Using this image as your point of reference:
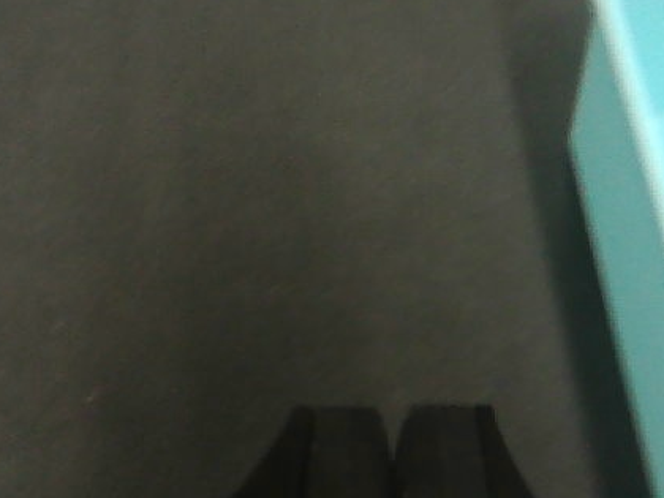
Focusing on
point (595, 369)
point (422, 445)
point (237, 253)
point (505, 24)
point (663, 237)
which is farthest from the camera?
point (505, 24)

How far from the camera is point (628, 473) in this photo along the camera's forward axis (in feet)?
0.87

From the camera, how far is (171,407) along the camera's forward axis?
0.955 feet

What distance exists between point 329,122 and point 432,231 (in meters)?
0.06

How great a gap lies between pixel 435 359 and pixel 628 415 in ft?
0.22

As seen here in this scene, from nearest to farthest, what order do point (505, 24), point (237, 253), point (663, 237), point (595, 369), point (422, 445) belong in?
point (422, 445) < point (663, 237) < point (595, 369) < point (237, 253) < point (505, 24)

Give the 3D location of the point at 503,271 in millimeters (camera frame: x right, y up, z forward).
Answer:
(65, -8, 304)

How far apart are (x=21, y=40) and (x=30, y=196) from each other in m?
0.07

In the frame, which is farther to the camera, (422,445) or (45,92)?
(45,92)

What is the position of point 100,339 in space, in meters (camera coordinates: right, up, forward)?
(-0.083, -0.032, 0.301)

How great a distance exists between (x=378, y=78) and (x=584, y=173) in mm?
98

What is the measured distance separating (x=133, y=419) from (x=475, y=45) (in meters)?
0.20

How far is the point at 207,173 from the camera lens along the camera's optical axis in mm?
323

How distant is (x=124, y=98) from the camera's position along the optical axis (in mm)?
337

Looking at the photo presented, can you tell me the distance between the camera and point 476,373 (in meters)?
0.29

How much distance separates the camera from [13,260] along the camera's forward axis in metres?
0.31

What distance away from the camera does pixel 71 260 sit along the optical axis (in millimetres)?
312

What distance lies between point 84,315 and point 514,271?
0.16 meters

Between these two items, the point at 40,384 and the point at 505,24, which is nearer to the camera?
the point at 40,384

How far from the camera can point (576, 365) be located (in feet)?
0.92

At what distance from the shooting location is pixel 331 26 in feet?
1.14

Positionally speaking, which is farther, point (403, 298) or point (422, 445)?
point (403, 298)

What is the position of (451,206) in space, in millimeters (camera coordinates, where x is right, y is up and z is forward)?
(47, 17, 315)
